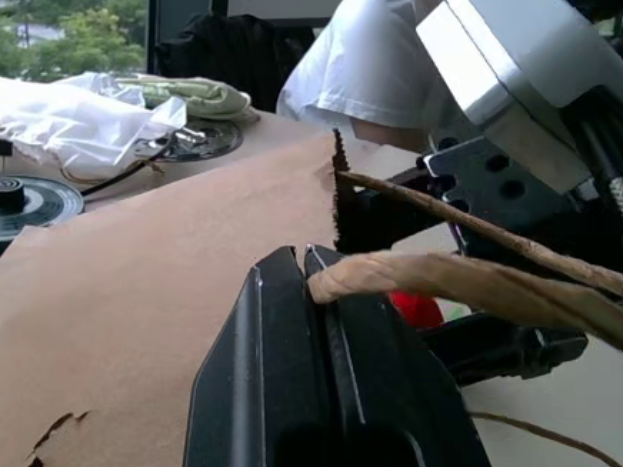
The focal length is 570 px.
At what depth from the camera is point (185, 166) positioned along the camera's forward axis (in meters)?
0.582

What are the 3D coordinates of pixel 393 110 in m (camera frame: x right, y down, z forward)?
(0.123, -0.187, 0.875)

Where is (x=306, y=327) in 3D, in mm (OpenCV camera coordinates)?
(-1, 11, 67)

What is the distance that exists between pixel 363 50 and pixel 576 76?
0.802m

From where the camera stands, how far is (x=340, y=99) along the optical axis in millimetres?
877

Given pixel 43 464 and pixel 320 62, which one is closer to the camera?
pixel 43 464

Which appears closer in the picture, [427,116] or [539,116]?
[539,116]

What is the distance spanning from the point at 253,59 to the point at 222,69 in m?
0.106

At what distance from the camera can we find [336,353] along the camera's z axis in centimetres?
6.5

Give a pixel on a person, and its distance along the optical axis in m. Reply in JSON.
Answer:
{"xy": [369, 52], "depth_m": 0.863}

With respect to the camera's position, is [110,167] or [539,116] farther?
[110,167]

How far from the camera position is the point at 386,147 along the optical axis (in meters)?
0.761

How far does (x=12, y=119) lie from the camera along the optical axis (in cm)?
51.3

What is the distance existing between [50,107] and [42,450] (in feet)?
1.662

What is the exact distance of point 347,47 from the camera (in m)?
0.874

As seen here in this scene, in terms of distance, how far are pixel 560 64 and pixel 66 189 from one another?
44.1 cm

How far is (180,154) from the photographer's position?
1.978ft

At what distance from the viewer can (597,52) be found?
10.2 cm
